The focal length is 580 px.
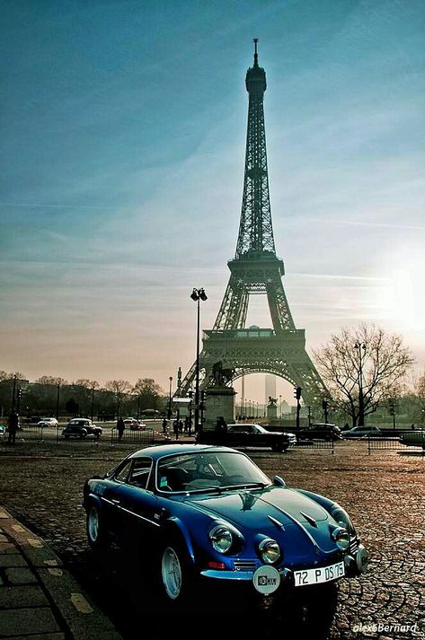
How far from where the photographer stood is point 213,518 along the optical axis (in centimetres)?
456

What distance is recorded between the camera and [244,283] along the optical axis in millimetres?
71125

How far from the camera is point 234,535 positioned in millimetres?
4355

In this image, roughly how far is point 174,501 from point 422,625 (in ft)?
7.21

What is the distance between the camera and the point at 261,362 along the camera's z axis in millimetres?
66125

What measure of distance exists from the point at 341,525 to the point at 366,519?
4.19 m

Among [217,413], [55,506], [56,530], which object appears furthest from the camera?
[217,413]

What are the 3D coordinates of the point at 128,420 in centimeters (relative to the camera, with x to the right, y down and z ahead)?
(-1139, 1357, 7794)

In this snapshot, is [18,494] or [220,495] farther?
[18,494]

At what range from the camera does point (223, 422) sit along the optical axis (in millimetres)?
27438

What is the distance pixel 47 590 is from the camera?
5.20m

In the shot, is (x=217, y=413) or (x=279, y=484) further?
(x=217, y=413)

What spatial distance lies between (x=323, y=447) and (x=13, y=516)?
28049mm

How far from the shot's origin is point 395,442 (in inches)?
1575

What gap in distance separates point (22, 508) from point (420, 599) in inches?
269

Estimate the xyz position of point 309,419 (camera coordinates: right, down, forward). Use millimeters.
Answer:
(9871, 10145, 58812)

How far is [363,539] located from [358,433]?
44.2 m

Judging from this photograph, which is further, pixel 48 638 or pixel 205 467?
pixel 205 467

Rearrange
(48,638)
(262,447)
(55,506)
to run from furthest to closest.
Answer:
(262,447) → (55,506) → (48,638)

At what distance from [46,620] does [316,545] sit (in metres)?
2.16

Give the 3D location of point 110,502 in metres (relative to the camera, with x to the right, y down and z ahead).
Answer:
(-1.07, 1.93, 6.12)

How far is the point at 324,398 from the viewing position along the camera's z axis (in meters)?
60.5

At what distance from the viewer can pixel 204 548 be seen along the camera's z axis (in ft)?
14.3
